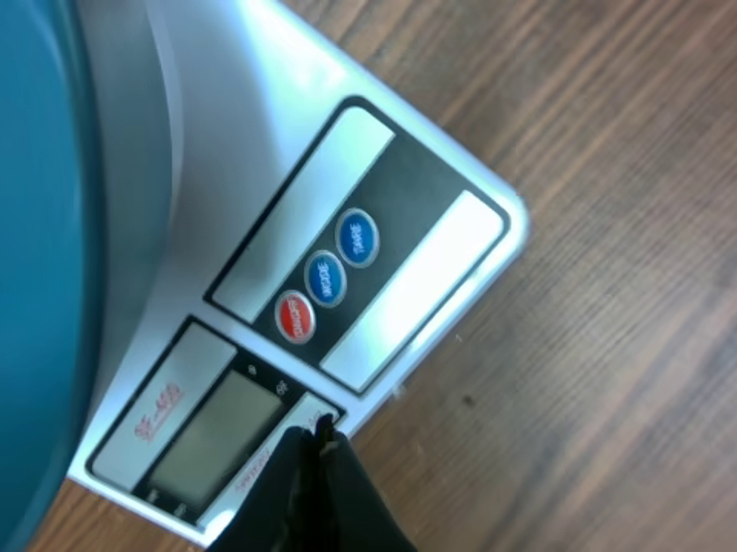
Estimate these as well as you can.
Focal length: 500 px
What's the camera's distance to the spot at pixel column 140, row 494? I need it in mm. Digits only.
156
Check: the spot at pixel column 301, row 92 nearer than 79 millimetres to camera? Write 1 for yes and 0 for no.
0
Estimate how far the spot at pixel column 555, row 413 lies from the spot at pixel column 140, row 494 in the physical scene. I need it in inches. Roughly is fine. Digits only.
5
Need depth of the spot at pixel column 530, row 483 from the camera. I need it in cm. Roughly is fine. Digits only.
18
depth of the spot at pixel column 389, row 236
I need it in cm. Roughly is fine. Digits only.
13
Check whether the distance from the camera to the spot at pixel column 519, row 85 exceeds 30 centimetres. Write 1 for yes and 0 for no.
0
